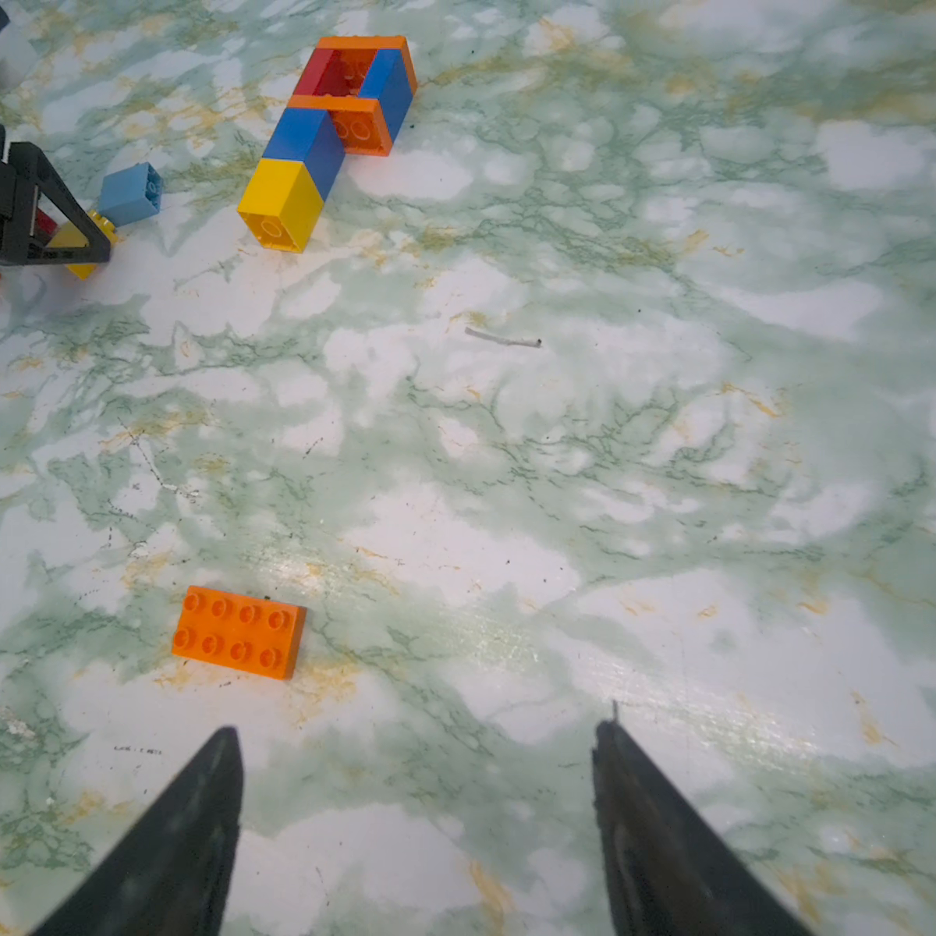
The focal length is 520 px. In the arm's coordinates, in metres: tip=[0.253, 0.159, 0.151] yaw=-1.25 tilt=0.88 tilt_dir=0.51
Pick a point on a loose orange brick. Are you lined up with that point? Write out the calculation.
Loose orange brick: at (242, 633)
Spot straight below the gripper: (490, 721)
Gap right in the image ~ -0.115 m
Gap up in the image ~ 0.034 m
Image right, in the arm's axes = (cos(yaw), sin(yaw)) = (cos(-1.25), sin(-1.25)) = (0.315, -0.949)
Image up, in the arm's axes = (-sin(yaw), cos(yaw)) = (0.949, 0.315)
Move = gap right * image right + gap up * image up = -0.115 * (0.315, -0.949) + 0.034 * (0.949, 0.315) = (-0.004, 0.120) m
Target = tip + move = (0.253, 0.159) + (-0.004, 0.120) = (0.249, 0.279) m
Distance to move = sqrt((-0.004)**2 + 0.120**2) = 0.120 m
Lined up (within 0.02 m)? 0.120 >= 0.02, so no
